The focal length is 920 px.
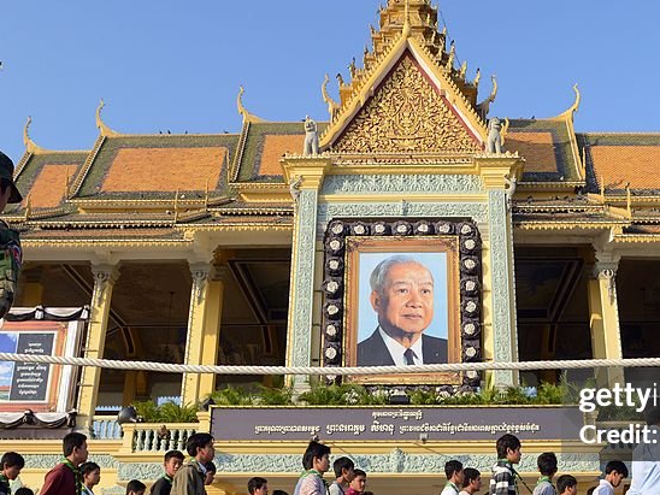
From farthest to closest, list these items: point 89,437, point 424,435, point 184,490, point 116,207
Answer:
point 116,207, point 89,437, point 424,435, point 184,490

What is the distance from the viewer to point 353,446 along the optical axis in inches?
635

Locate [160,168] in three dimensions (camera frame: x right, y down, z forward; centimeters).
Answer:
(-481, -228, 2726)

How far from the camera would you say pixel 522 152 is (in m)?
25.1

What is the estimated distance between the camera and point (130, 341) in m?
28.0

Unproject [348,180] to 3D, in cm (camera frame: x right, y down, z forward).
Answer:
(43, -148, 2029)

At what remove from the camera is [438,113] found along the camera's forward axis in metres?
21.3

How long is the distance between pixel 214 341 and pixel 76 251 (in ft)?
12.4

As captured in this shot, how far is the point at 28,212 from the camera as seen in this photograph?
23.5 meters

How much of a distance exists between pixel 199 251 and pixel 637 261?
10.7m

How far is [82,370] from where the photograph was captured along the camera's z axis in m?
20.2

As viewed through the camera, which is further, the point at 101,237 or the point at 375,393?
the point at 101,237

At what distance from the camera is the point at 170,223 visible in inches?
899

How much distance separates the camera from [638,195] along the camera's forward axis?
77.0ft

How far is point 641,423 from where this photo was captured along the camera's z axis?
7.09 metres

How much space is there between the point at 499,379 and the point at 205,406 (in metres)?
5.61

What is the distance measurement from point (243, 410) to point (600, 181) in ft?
39.2

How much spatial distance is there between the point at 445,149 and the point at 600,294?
4.91 metres

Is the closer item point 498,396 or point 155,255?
point 498,396

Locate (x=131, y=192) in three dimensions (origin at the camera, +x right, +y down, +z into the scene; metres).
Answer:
(-5.33, -1.50, 25.84)

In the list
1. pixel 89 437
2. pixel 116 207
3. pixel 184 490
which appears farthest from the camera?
pixel 116 207

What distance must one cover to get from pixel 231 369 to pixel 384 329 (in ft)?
46.7

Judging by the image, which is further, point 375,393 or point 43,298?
point 43,298
